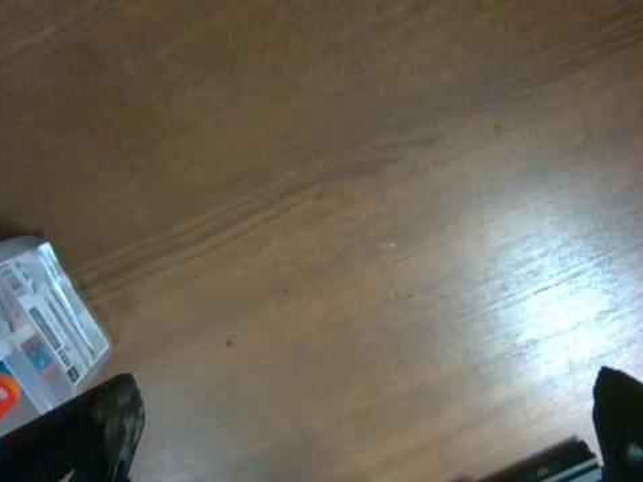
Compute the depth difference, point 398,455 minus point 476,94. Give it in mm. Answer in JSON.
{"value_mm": 84}
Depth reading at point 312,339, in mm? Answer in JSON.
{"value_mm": 362}
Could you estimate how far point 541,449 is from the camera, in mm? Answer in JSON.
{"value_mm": 393}
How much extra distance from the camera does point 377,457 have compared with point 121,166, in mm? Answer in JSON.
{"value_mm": 70}
